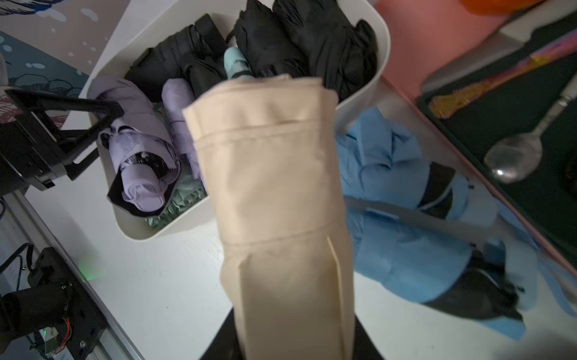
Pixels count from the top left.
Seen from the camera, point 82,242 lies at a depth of 368 millimeters.
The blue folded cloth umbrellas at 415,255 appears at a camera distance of 178 millimeters.
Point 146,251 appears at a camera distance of 325 millimeters.
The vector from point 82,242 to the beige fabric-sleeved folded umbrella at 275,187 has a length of 494 millimeters.
